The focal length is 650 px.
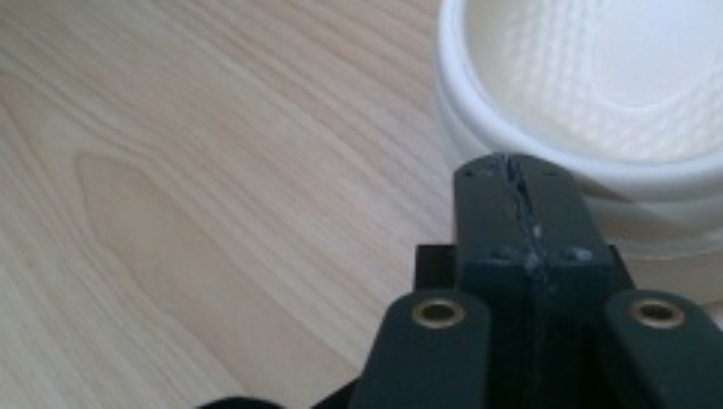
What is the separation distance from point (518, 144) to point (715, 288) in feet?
0.198

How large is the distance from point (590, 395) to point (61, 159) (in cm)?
19.2

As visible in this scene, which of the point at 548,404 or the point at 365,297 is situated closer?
the point at 548,404

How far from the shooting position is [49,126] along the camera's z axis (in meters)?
0.228

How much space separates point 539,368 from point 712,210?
3.7 cm

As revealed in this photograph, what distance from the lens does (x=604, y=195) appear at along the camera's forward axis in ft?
0.295

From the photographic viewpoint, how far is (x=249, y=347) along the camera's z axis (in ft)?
0.565

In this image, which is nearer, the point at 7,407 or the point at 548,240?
the point at 548,240

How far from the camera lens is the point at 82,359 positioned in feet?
0.616

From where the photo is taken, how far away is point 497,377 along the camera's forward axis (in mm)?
78

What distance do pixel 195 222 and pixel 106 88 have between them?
0.067m

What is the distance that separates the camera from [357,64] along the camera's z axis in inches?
7.78

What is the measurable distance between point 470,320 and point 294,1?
0.560 feet

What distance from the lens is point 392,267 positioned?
167 mm

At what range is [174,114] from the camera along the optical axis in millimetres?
213

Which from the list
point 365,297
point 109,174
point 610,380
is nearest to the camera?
point 610,380

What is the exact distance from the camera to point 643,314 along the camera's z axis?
0.069 metres

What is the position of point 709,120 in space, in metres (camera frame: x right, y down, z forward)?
(0.058, -0.014, 0.100)

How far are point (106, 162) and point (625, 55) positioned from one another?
6.39 inches

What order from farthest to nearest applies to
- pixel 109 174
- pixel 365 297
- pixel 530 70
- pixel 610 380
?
1. pixel 109 174
2. pixel 365 297
3. pixel 530 70
4. pixel 610 380

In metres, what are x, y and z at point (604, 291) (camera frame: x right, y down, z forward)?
(0.028, 0.010, 0.072)

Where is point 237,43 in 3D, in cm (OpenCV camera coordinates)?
(-3.9, -5.3, 21.7)

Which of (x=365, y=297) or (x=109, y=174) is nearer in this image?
(x=365, y=297)
